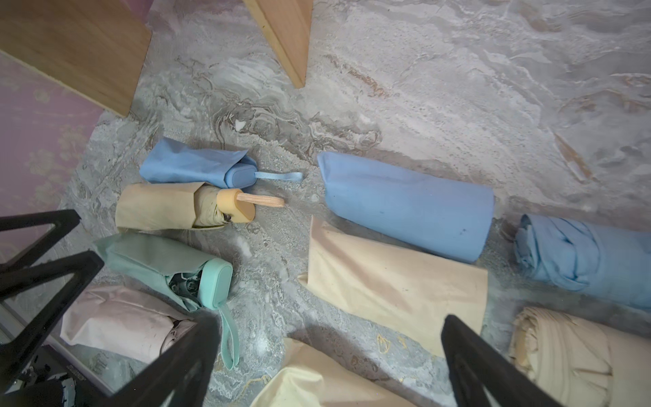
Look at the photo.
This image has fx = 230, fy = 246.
Query: Where in the image can you see a pink umbrella?
Result: x=116, y=321
Query: How far off is the bare blue umbrella from whoever took this picture? Give it in centimetres. Leave out the unit.
Result: 16.4
Query: Point to any empty beige sleeve, then give the depth in centimetres.
Result: x=397, y=282, 20.7 cm
Query: What's the depth of the point at x=159, y=137 in this frame? Give it in centimetres. Leave out the unit.
Result: 41.3
